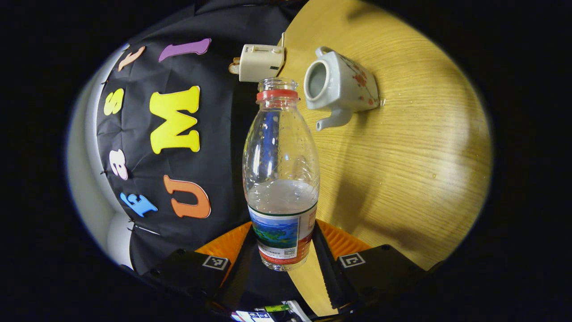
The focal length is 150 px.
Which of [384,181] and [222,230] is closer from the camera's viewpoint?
[384,181]

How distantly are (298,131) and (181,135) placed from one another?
61.8 cm

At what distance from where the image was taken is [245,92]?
1.712 ft

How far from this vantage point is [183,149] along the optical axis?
51.3cm

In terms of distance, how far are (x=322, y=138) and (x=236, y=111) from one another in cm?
44.9

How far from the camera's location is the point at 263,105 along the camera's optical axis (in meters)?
0.096

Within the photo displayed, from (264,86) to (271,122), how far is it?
3.6 cm

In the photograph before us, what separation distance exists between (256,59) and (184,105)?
390mm

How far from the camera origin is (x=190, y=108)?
467 millimetres

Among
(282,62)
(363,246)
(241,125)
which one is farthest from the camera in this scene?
(241,125)

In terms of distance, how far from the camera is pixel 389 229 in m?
0.106

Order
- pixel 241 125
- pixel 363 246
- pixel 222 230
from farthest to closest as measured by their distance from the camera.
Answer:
pixel 222 230 → pixel 241 125 → pixel 363 246

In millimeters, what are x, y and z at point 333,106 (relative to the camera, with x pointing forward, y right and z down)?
(116, 44, -59)

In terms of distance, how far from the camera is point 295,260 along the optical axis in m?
0.109

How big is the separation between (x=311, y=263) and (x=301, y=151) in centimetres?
35.0

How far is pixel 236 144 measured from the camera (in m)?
0.569

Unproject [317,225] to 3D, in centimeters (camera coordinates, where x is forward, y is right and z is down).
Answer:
(12.3, 3.1, 6.7)

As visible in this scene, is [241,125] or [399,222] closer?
[399,222]

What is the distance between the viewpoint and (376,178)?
13.1 cm

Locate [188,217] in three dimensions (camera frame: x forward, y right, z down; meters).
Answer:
(0.605, -0.537, 0.334)

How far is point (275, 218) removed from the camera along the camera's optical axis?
3.66 inches

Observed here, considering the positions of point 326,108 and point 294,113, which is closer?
point 294,113

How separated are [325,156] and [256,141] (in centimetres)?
15.6
